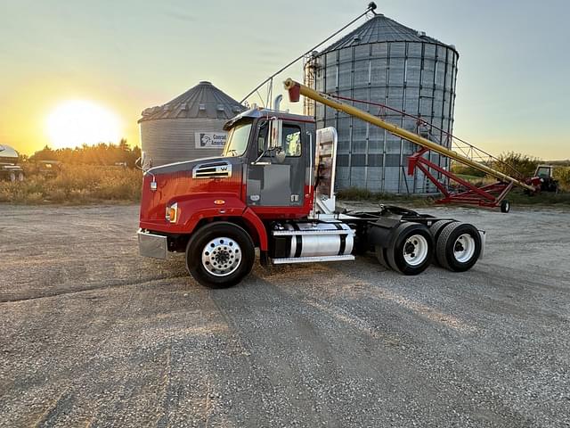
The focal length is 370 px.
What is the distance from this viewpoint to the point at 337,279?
6492 millimetres

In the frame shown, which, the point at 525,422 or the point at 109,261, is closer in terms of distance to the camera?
the point at 525,422

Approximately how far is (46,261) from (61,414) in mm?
5231

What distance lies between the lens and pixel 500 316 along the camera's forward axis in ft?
16.0

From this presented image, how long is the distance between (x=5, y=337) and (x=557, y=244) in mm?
12241

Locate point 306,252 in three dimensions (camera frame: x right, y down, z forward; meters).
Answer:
(0.38, 0.68, 6.50)

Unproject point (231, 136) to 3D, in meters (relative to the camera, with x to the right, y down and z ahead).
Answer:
(-1.00, -1.43, 6.88)

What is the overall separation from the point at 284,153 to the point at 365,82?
68.6 feet

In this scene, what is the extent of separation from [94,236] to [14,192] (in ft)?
41.7

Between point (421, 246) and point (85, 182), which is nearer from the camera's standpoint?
point (421, 246)

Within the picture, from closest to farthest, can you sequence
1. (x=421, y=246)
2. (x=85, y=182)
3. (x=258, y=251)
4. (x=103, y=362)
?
(x=103, y=362) < (x=421, y=246) < (x=258, y=251) < (x=85, y=182)

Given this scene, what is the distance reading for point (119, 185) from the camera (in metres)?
21.3

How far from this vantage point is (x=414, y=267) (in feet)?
22.5

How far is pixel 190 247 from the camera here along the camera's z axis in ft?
18.4

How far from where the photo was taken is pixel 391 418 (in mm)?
2836

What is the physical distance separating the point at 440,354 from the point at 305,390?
5.21 feet

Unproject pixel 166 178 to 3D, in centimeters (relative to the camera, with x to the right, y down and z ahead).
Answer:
(-196, -58, 611)

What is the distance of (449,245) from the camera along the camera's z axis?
7.02 meters

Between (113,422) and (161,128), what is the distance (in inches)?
880

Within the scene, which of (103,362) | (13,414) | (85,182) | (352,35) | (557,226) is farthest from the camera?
(352,35)

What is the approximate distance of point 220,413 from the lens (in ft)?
9.34

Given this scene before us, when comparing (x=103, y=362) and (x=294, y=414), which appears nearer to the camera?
(x=294, y=414)

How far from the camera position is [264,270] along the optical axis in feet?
22.7
